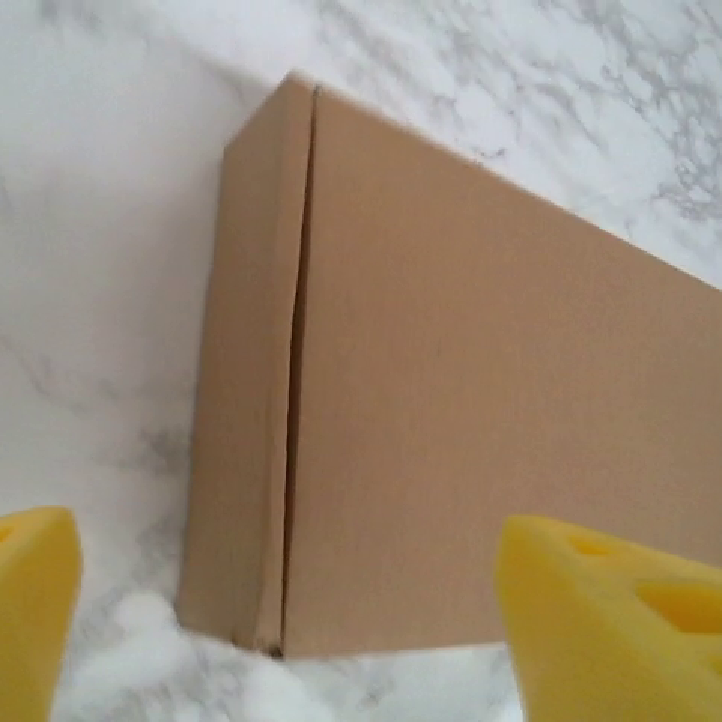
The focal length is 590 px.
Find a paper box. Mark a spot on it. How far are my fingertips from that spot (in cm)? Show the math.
Where the fingertips would meet: at (289, 542), depth ≈ 9.5 cm
Paper box: at (467, 436), depth ≈ 18.7 cm
Ahead = object depth − fingertip depth = 18.7 − 9.5 = 9.2 cm
Right of the fingertips ≈ 5.7 cm
Down from the fingertips ≈ -0.5 cm
Distance = √(ahead² + right² + down²) = √(9.2² + 5.7² + (-0.5)²) = 10.8 cm
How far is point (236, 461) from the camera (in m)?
0.162
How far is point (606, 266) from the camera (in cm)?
24.6
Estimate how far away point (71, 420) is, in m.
0.172
